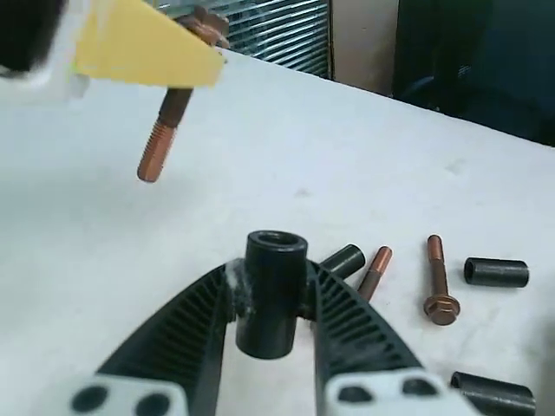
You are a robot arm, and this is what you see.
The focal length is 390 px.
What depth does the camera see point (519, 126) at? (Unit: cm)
47.8 centimetres
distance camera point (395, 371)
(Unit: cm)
8.2 centimetres
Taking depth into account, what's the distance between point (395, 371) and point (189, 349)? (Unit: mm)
46 millimetres
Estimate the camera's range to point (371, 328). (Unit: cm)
9.7 centimetres
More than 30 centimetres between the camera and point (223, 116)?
yes
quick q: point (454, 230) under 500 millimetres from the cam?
yes
